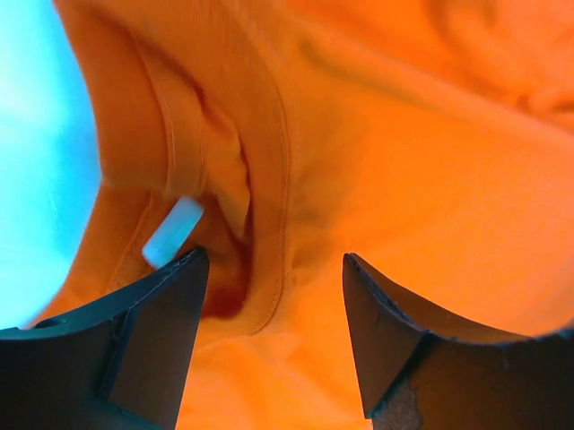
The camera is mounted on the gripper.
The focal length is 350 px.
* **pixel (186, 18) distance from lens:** 3.9 inches.
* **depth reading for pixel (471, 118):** 5.7 inches.
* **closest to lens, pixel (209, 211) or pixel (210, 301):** Pixel (209, 211).
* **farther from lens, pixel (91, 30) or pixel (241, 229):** Pixel (241, 229).
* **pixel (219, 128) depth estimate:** 4.7 inches.
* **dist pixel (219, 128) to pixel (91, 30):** 1.7 inches.
